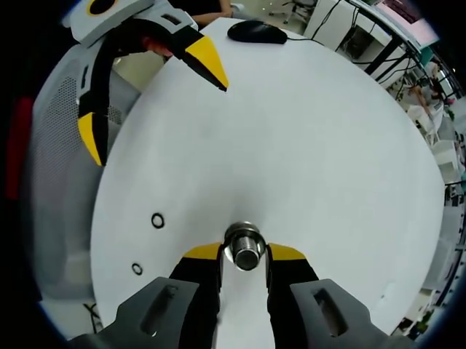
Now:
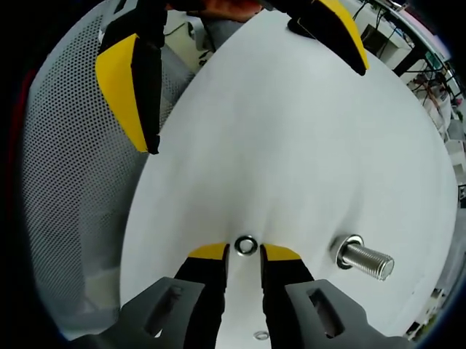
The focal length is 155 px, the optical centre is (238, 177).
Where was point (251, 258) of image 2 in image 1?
[162, 230]
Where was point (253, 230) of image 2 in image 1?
[162, 208]
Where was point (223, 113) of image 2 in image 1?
[151, 124]
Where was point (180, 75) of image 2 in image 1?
[129, 97]
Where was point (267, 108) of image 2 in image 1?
[180, 116]
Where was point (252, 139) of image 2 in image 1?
[165, 142]
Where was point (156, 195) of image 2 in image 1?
[110, 183]
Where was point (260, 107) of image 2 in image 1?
[175, 116]
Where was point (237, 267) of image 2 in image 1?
[154, 237]
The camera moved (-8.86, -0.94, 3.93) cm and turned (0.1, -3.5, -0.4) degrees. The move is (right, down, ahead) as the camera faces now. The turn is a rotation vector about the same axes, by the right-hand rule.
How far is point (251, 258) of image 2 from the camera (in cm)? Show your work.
Match in image 1: (162, 230)
Lens distortion: too large to triangulate
Depth ≈ 12.1 cm
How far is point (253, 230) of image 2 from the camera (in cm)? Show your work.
Match in image 1: (162, 208)
Lens distortion: too large to triangulate
Depth ≈ 12.4 cm
